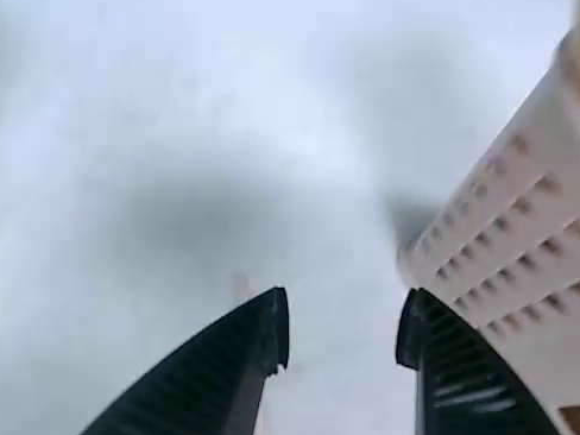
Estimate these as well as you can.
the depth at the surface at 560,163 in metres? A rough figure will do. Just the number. 0.15
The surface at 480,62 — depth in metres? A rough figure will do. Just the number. 0.36
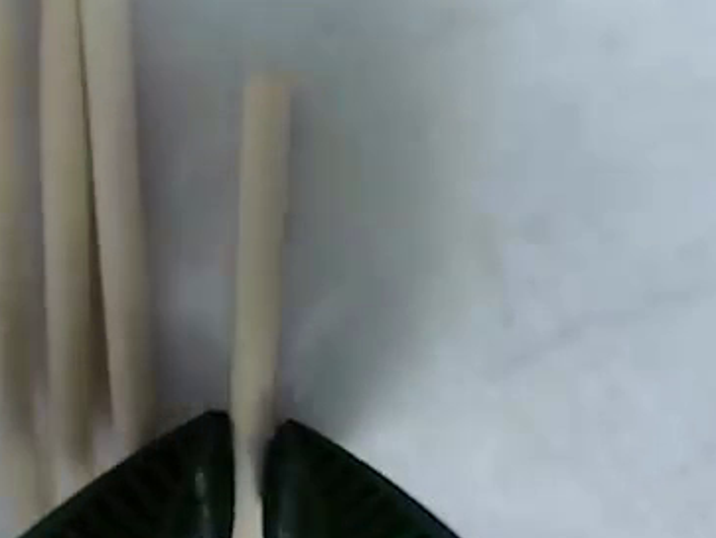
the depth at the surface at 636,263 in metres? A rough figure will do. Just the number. 0.13
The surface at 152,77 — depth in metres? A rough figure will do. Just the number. 0.12
